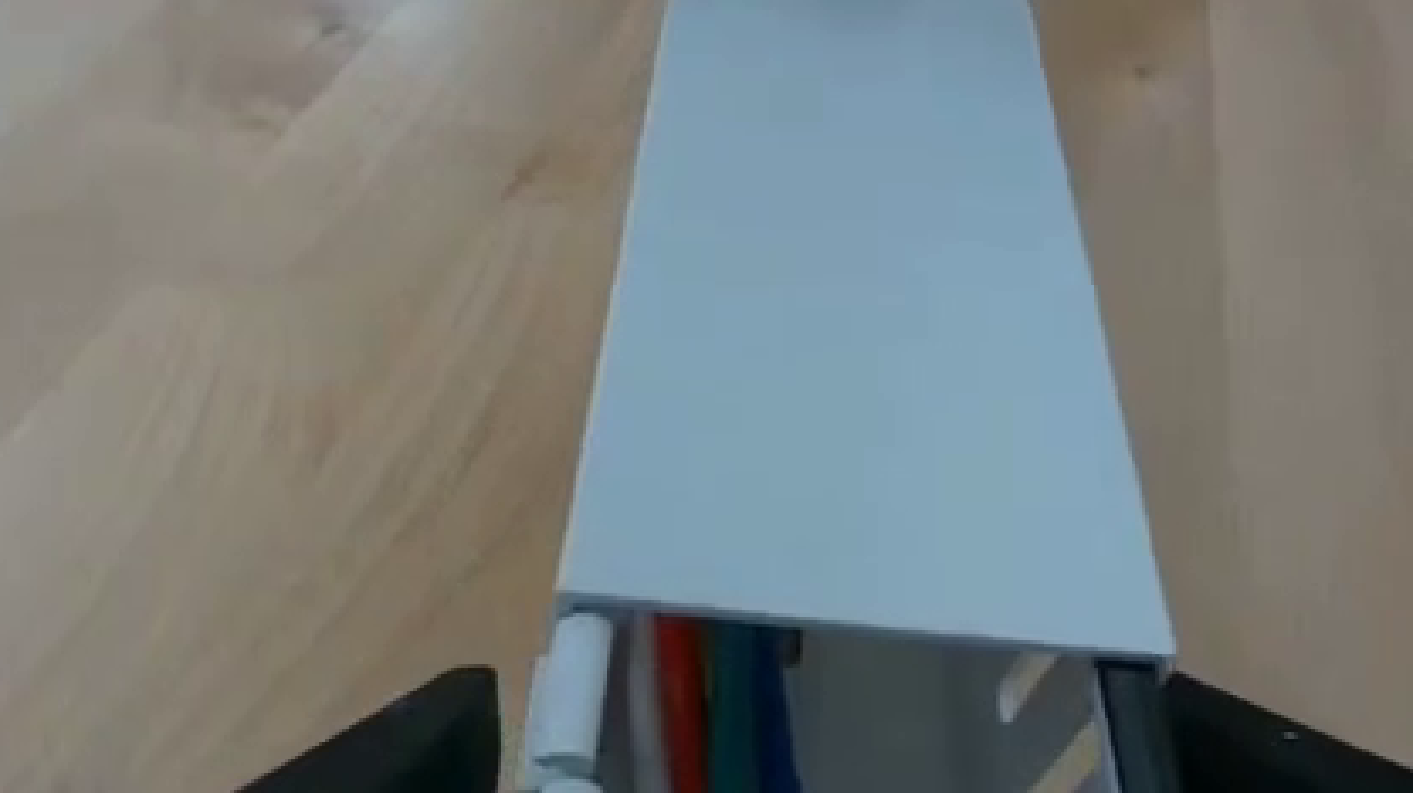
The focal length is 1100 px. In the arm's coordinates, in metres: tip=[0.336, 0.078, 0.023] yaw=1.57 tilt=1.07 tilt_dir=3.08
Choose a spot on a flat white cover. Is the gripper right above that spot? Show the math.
Flat white cover: at (855, 279)
Going straight down, the gripper lands at: (823, 717)
Error right in the picture ≈ 0.001 m
Error up in the picture ≈ 0.035 m
Picture right, in the arm's axes = (cos(yaw), sin(yaw)) = (cos(1.57), sin(1.57)) = (0.001, 1.000)
Picture up, in the arm's axes = (-sin(yaw), cos(yaw)) = (-1.000, 0.001)
Move = error right × picture right + error up × picture up = 0.001 × (0.001, 1.000) + 0.035 × (-1.000, 0.001) = (-0.035, 0.001) m
New position = tip + move = (0.336, 0.078) + (-0.035, 0.001) = (0.301, 0.079) m
Distance to move = √((-0.035)² + 0.001²) = 0.035 m
Lined up (within 0.02 m)? 0.035 ≥ 0.02, so no
